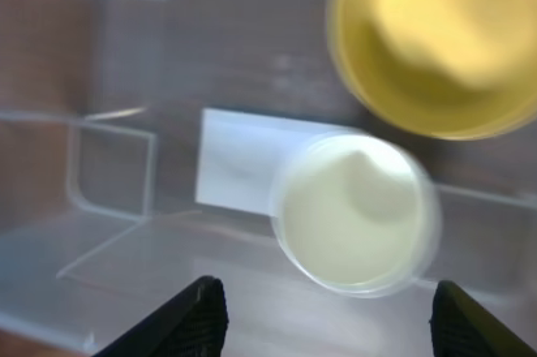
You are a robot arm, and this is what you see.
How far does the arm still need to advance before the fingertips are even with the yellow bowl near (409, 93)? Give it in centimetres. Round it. 18 cm
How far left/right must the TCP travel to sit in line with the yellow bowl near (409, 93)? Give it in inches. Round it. right 2 in
